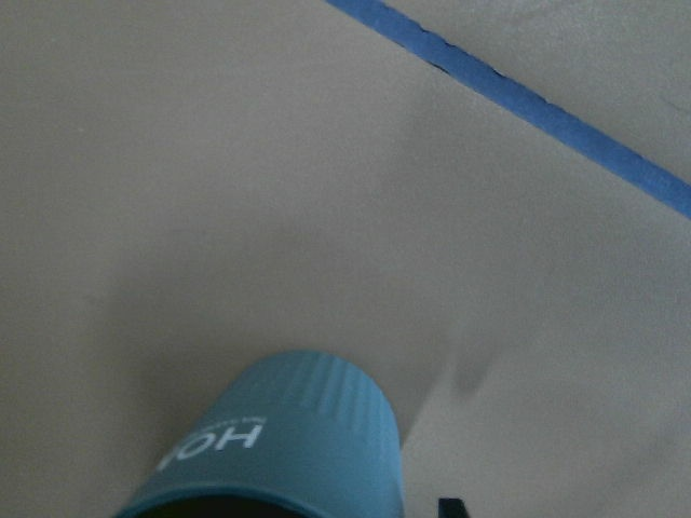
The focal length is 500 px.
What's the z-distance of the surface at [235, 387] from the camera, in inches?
7.0
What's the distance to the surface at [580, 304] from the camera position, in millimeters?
193
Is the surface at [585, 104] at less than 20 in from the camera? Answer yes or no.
yes
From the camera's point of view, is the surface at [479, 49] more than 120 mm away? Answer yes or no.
yes
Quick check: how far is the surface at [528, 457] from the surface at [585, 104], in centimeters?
14.0
